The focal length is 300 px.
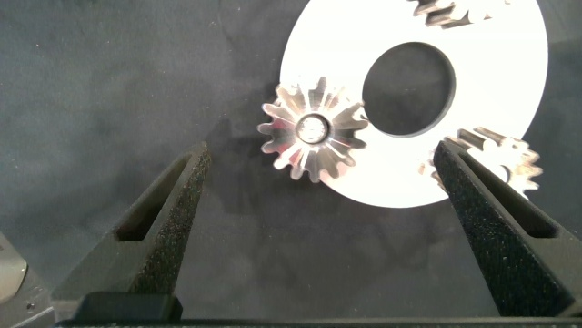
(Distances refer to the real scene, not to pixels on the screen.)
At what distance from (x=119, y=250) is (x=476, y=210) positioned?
105mm

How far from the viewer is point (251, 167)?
18.2 centimetres

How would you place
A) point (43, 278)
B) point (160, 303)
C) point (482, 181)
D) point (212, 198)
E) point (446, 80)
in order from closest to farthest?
point (160, 303) → point (482, 181) → point (446, 80) → point (212, 198) → point (43, 278)

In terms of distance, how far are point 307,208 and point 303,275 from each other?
2.13 inches

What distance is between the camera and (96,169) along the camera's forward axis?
0.615 feet

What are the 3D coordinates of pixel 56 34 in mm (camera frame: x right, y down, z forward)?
(-130, -71, 160)

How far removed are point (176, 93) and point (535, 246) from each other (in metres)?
0.17

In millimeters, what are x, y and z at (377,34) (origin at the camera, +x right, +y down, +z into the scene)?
(42, -66, 149)

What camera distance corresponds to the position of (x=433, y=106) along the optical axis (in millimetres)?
163

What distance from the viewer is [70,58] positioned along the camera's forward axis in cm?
16.4

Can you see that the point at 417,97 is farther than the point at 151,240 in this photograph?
Yes

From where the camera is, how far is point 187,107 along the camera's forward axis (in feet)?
0.56

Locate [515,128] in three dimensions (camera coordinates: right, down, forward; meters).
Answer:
(0.121, -0.020, 0.161)

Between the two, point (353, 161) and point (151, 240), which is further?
point (353, 161)

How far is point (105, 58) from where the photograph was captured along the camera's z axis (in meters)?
0.16

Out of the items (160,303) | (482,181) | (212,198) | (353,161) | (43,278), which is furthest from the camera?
(43,278)

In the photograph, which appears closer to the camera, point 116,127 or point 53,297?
point 53,297

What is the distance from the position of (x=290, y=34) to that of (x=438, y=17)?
0.07m

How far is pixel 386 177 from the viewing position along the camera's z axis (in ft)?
0.57

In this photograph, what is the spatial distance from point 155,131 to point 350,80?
11.7 centimetres

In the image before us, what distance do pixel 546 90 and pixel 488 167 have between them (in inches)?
2.53

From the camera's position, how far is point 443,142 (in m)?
0.12

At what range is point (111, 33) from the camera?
0.518ft
